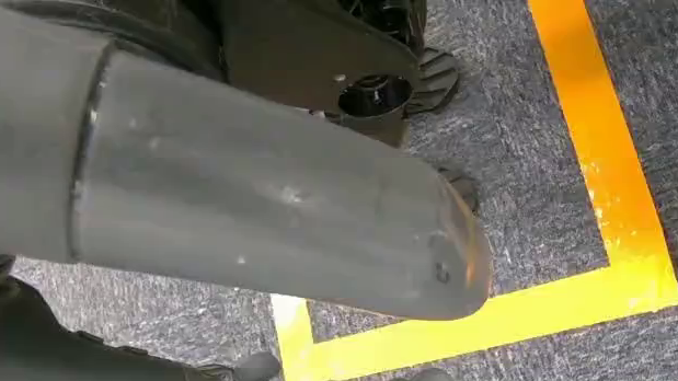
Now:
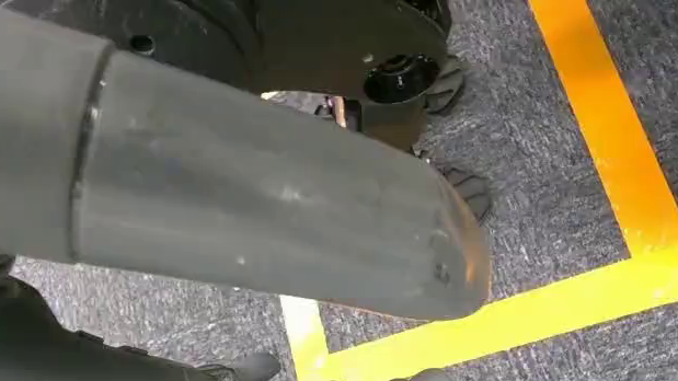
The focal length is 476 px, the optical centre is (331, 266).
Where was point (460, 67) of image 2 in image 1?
[455, 65]
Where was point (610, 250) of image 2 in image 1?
[590, 257]
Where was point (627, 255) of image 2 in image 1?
[606, 263]
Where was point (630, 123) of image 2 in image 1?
[619, 131]
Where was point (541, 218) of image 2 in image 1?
[526, 222]
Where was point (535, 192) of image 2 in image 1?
[521, 195]
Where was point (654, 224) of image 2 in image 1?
[634, 235]
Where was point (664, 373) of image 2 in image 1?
[633, 380]
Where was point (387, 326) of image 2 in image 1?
[371, 320]
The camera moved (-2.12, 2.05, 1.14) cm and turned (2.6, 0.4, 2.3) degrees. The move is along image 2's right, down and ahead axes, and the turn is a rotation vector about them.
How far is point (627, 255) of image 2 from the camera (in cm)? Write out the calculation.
Match in image 1: (606, 263)
Lens distortion: small
Without the rotation = (606, 263) rotated by (-2.6, -0.4, -2.3) degrees = (602, 274)
Shift in x = 602 - 627 = -25 px
Pixels from centre = 602 - 331 = 271 px
Depth = (focal length × move right - pixels from centre × move ahead) / shift = (476 × (-2.12) - 271 × 1.14) / (-25) = (-1009.12 - 308.94) / (-25) = -1318.06 / (-25) = 52.7 cm
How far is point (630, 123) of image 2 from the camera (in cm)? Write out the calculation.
Match in image 1: (619, 131)
Lens distortion: small
Without the rotation = (619, 131) rotated by (-2.6, -0.4, -2.3) degrees = (606, 143)
Shift in x = 606 - 630 = -24 px
Pixels from centre = 606 - 331 = 275 px
Depth = (focal length × move right - pixels from centre × move ahead) / shift = (476 × (-2.12) - 275 × 1.14) / (-24) = (-1009.12 - 313.5) / (-24) = -1322.62 / (-24) = 55.1 cm
